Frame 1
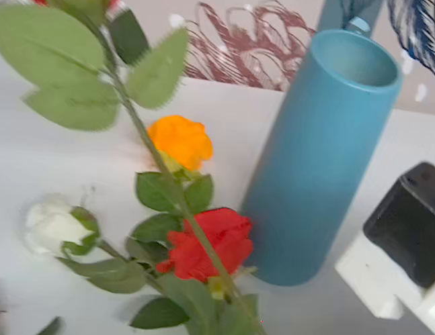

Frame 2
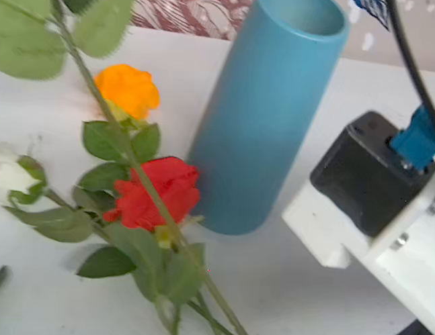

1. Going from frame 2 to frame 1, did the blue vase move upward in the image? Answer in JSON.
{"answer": "no"}
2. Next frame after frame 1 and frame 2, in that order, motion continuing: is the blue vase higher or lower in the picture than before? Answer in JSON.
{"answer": "higher"}
